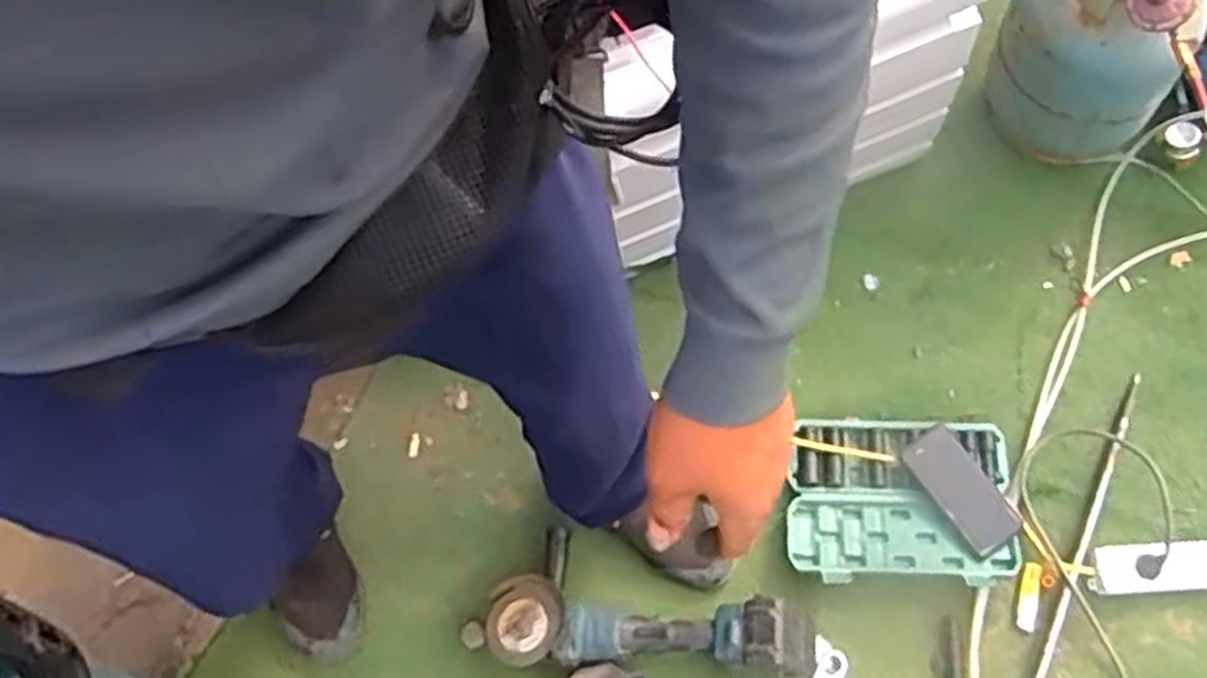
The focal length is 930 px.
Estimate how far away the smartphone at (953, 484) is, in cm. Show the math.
Edges: (917, 436), (1005, 546)
True size across the view ≈ 18.6 cm
Size in the image = sqrt((1005 - 917)^2 + (546 - 436)^2) = 141 px
Depth = focal length * true size / size in the image = 930 * 18.6 / 141 = 122.7 cm
